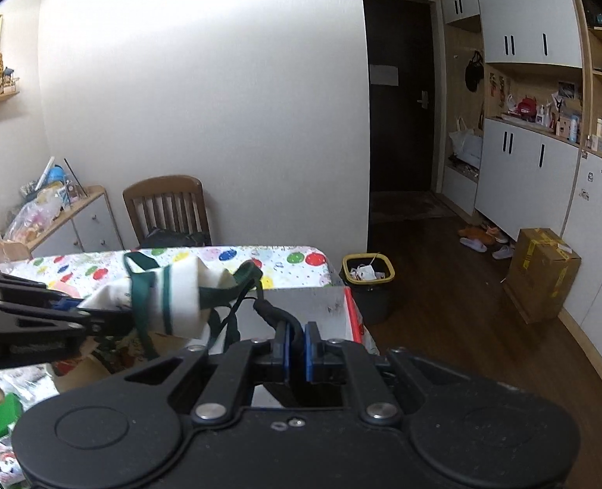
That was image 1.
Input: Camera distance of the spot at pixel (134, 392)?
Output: Approx. 5.9 centimetres
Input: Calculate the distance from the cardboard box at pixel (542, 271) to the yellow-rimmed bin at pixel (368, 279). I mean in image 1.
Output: Approx. 91.3 centimetres
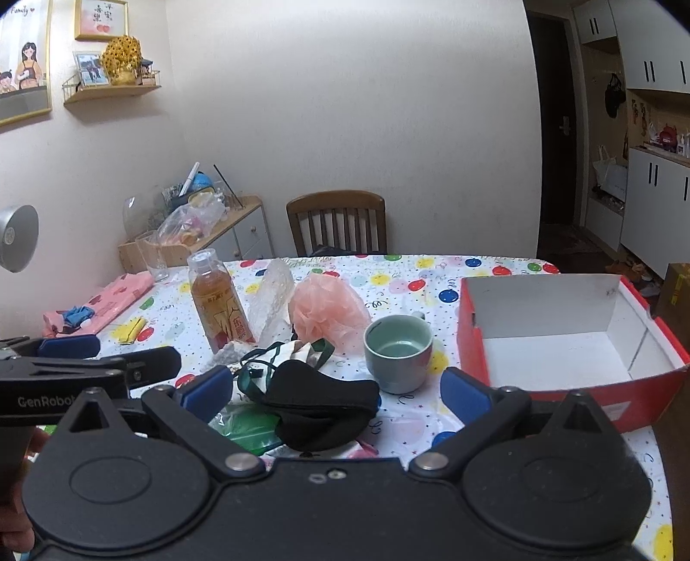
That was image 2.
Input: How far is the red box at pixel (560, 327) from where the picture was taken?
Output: Approx. 40.3 centimetres
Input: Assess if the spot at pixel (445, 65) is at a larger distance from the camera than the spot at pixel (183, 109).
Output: No
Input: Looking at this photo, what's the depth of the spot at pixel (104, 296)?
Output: Approx. 78.7 centimetres
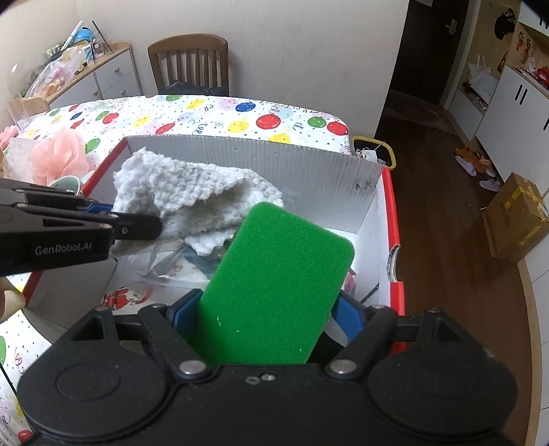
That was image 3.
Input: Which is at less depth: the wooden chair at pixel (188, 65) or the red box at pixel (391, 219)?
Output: The red box
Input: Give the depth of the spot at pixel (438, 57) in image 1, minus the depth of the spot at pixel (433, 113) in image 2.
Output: 99.6 centimetres
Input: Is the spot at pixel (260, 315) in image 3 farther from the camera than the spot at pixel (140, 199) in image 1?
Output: No
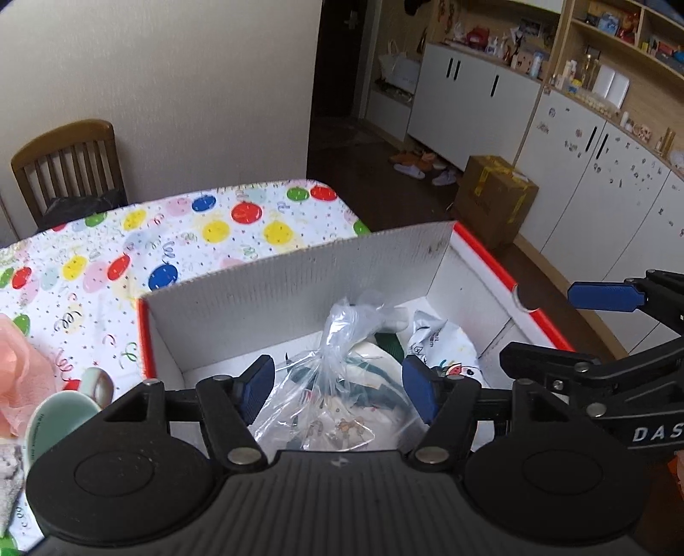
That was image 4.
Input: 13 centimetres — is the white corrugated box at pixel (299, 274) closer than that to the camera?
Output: No
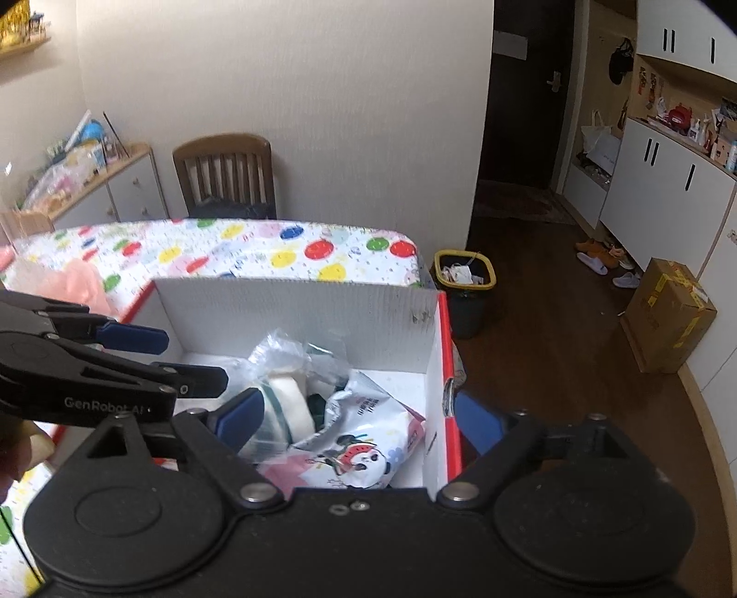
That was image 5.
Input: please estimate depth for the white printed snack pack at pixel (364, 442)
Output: Approx. 24.0 centimetres
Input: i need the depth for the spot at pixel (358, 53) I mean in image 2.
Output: Approx. 99.0 centimetres
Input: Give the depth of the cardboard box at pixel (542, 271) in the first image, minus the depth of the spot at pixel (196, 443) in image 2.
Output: 99.6 centimetres
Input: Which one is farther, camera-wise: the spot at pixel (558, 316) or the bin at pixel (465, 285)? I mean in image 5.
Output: The spot at pixel (558, 316)
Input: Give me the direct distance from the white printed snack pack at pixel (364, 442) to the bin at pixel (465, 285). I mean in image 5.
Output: Approx. 99.4 centimetres
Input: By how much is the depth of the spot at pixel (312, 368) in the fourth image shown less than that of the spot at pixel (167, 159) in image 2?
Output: 94.8 centimetres
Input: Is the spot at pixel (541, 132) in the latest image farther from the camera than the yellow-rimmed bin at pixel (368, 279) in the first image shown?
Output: Yes
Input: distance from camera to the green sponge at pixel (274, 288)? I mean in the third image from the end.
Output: Approx. 12.9 centimetres
